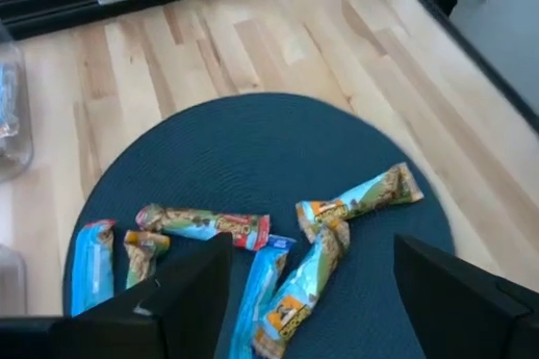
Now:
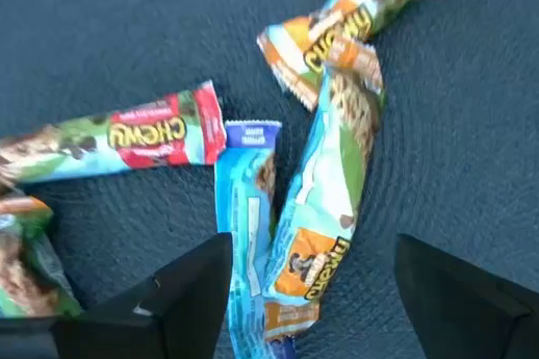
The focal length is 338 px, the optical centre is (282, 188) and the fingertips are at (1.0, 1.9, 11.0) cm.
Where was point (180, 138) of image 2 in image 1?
[246, 234]
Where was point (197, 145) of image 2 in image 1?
[252, 240]
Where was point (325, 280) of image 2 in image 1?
[292, 327]
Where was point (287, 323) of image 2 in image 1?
[264, 346]
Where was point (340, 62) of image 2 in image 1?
[330, 224]
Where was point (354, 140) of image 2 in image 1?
[326, 259]
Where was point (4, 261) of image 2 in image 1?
[143, 259]
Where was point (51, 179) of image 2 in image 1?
[178, 232]
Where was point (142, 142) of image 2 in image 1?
[229, 229]
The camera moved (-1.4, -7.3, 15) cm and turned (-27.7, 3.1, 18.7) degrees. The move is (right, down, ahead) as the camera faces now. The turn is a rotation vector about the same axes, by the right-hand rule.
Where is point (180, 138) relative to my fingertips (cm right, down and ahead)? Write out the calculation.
Match in image 1: (246, 234)
Lens distortion: small
Without the rotation = (246, 234) rotated by (27.7, -3.1, -18.7) degrees = (215, 81)
Parallax in y = 81 − 138 = -57 px
Pixels from centre = 81 − 188 = -107 px
Depth = (focal length × move down − pixels from centre × move ahead) / parallax = (338 × (-7.3) − (-107) × 15) / (-57) = (-2467.4 − (-1605)) / (-57) = -862.4 / (-57) = 15.1 cm
Right of the camera = (x − centre x) × depth / focal length = (180 − 282) × 15.1 / 338 = -4.6 cm
Down from the camera = (y − centre y) × depth / focal length = (138 − 188) × 15.1 / 338 = -2.2 cm
Offset = (right, down, depth) − fingertips = (-4.6, -2.2, 15.1) − (1.0, 1.9, 11.0) = (-5.6, -4.1, 4.1) cm
Is that point where the fingertips would close? no
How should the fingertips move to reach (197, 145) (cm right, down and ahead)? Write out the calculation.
Match in image 1: (252, 240)
Lens distortion: small
Without the rotation = (252, 240) rotated by (27.7, -3.1, -18.7) degrees = (223, 85)
Parallax in y = 85 − 145 = -60 px
Pixels from centre = 85 − 188 = -103 px
Depth = (focal length × move down − pixels from centre × move ahead) / parallax = (338 × (-7.3) − (-103) × 15) / (-60) = (-2467.4 − (-1545)) / (-60) = -922.4 / (-60) = 15.4 cm
Right of the camera = (x − centre x) × depth / focal length = (197 − 282) × 15.4 / 338 = -3.9 cm
Down from the camera = (y − centre y) × depth / focal length = (145 − 188) × 15.4 / 338 = -2.0 cm
Offset = (right, down, depth) − fingertips = (-3.9, -2.0, 15.4) − (1.0, 1.9, 11.0) = (-4.9, -3.9, 4.4) cm
Is that point where the fingertips would close? no
